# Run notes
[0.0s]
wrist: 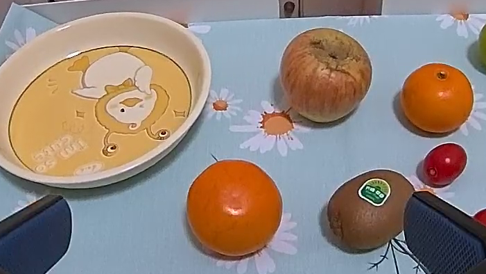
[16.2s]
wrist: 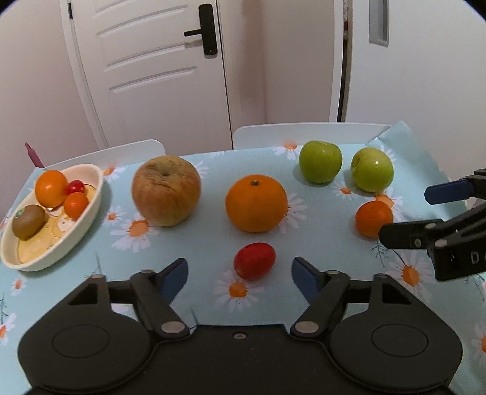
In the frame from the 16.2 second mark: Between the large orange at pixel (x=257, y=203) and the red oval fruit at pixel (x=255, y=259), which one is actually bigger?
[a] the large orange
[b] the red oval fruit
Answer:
a
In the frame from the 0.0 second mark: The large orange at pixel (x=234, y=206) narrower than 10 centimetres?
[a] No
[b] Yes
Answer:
b
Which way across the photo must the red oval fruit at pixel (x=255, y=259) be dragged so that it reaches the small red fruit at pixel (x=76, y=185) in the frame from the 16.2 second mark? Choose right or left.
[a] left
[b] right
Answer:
a
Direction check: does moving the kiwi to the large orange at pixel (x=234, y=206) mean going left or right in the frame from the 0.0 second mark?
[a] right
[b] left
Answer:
b
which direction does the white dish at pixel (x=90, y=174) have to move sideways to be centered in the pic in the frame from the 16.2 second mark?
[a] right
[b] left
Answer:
a
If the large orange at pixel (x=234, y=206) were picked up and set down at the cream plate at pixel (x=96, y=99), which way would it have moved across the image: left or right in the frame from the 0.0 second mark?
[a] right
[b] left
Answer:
b
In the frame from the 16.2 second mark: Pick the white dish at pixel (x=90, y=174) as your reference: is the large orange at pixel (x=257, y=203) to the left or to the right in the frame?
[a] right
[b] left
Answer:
a
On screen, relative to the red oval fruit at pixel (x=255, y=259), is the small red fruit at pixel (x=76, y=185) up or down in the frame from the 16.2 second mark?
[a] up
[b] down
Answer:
a
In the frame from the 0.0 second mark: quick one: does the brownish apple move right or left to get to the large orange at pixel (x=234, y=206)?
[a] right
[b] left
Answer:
b
